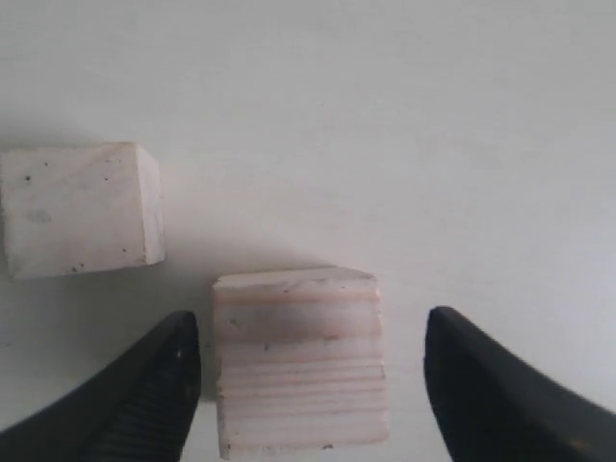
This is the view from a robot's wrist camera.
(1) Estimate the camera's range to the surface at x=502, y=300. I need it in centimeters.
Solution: 20.1 centimeters
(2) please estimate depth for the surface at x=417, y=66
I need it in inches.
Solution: 8.0 inches
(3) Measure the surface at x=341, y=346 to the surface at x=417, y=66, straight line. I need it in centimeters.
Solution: 12.5 centimeters
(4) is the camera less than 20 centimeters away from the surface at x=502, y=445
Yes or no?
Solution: yes
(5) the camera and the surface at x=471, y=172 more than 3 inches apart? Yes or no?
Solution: yes
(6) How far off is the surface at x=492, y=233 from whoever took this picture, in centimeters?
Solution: 20.2 centimeters
